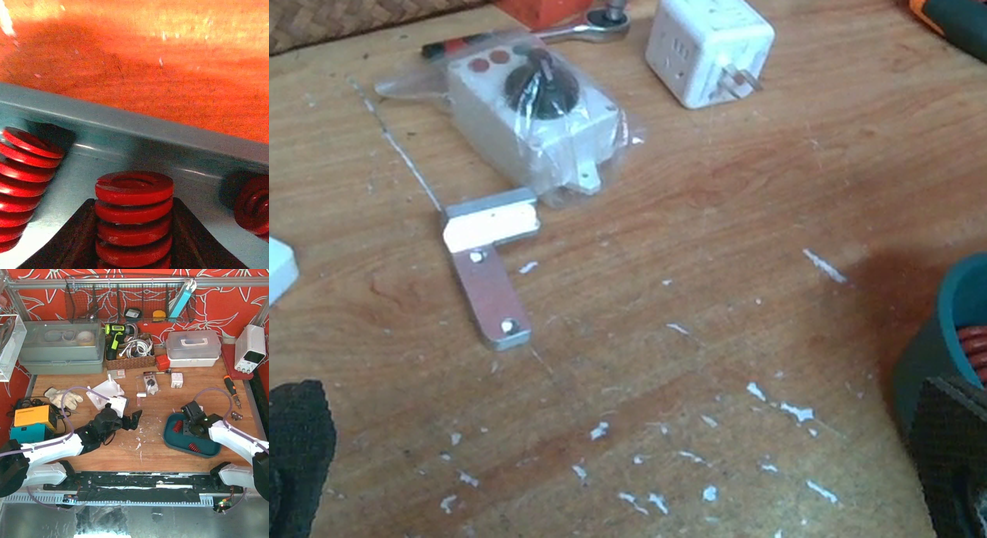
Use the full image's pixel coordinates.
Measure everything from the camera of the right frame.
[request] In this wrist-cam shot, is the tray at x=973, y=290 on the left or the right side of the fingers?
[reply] right
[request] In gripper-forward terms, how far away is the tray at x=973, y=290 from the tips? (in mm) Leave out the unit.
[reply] 153
